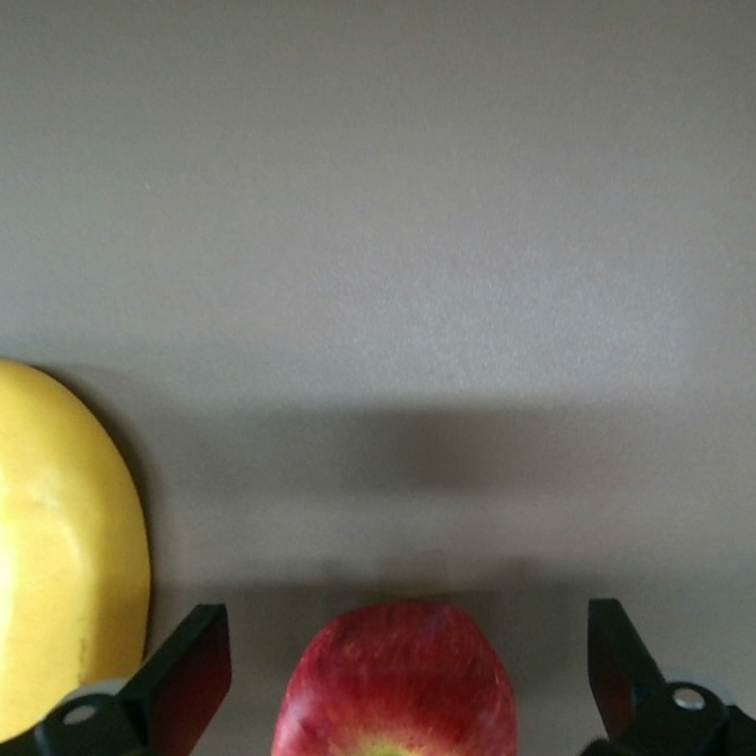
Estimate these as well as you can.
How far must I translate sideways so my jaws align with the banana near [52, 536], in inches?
It's 4.0 inches to the left.
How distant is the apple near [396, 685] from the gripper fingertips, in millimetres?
Estimated at 20 millimetres.
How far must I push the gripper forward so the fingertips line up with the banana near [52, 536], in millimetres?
Roughly 7 millimetres ahead of the tips.
